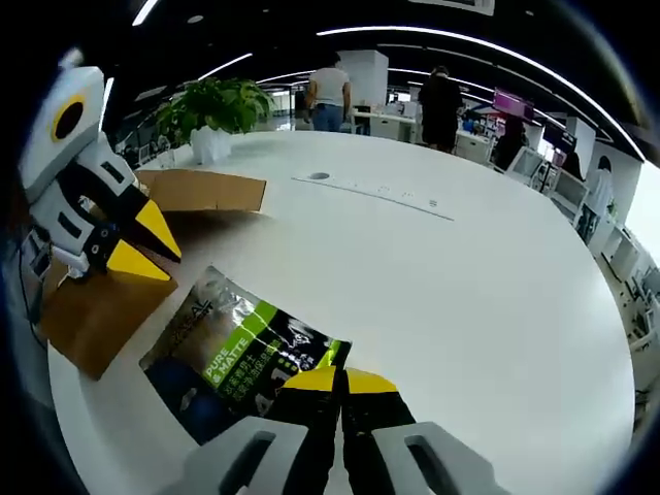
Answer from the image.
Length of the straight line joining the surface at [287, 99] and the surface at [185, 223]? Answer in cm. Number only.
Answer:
640.1
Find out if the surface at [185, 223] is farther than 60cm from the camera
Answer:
nope
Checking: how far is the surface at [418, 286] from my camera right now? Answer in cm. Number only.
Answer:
18.8
